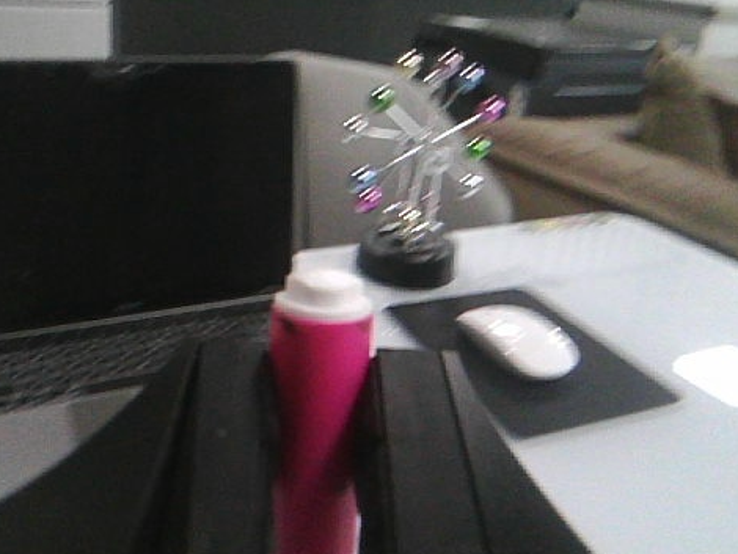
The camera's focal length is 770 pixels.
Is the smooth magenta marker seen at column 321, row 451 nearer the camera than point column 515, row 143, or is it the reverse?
smooth magenta marker seen at column 321, row 451
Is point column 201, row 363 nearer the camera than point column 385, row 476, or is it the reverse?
point column 385, row 476
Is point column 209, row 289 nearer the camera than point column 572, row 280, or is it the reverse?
point column 209, row 289
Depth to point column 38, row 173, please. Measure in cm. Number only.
58.3
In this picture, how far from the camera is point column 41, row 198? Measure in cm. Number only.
59.0
